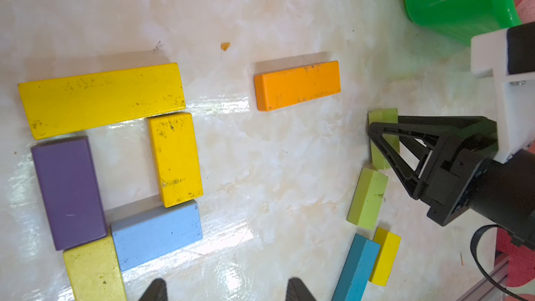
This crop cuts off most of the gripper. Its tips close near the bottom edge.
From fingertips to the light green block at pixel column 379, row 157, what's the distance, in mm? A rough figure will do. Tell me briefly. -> It's 256 mm.
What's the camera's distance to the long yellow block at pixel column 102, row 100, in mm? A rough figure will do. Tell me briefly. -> It's roughly 157 mm from the lens.
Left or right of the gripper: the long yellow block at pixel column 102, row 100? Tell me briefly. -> Left, judging by the image.
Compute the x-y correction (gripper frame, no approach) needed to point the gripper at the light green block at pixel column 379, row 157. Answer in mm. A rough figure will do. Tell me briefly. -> Shift 166 mm to the right and 55 mm down.
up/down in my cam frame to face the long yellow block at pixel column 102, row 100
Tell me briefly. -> The gripper should go up.
